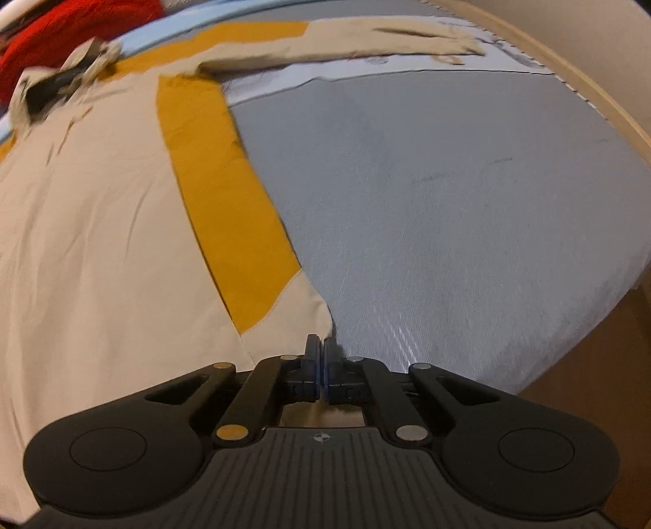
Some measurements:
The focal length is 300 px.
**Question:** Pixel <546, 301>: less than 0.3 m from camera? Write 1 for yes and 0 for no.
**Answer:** 1

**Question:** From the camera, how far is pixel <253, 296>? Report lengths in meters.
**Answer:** 0.181 m

